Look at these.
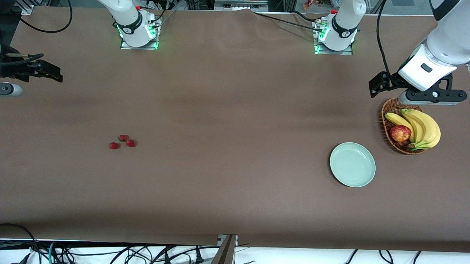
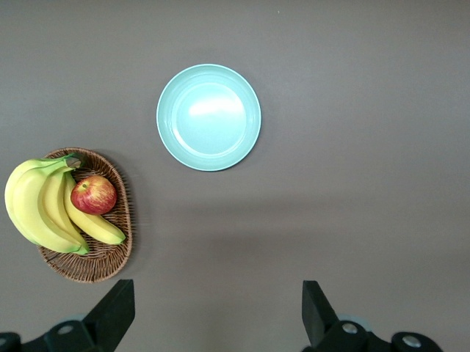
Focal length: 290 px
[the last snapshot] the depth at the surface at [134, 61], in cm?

55.2 centimeters.

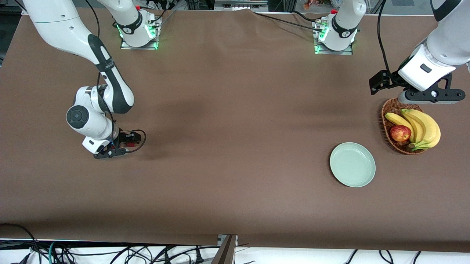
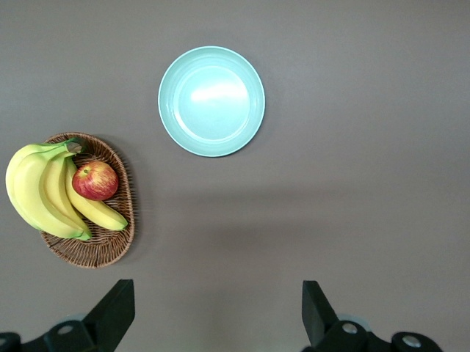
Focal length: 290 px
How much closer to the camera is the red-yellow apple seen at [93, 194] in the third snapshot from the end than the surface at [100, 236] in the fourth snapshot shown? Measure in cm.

8.0 centimeters.

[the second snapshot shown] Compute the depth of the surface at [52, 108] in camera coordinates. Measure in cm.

57.3 centimeters.

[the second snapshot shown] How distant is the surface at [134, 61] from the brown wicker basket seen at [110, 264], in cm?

41.5 centimeters.

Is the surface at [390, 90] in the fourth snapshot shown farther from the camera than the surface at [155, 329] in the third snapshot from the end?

No.

